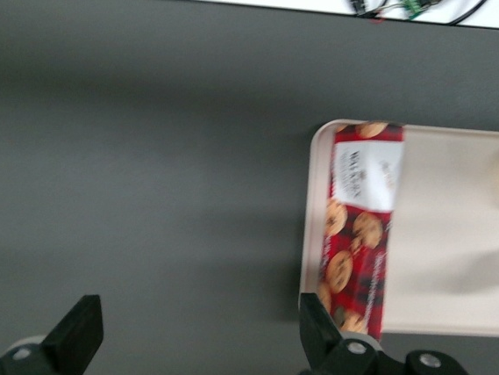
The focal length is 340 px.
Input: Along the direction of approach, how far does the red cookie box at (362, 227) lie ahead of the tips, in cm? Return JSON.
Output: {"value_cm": 20.6}
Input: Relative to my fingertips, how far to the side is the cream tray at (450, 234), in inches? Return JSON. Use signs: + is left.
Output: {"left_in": -12.4}
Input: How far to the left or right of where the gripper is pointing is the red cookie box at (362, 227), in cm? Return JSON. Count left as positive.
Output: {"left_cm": -16.6}
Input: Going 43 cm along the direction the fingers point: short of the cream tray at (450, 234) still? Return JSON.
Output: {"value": false}
